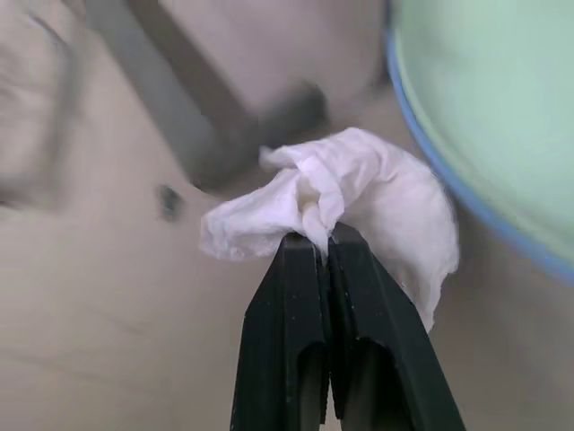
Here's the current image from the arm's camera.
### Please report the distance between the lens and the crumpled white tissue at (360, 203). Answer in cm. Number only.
9.8

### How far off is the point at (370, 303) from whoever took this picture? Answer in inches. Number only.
2.5

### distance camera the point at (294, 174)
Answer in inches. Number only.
3.7

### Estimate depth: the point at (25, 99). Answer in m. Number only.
0.189

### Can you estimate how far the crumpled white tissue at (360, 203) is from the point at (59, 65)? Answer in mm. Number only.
191

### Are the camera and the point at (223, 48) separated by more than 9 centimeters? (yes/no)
yes

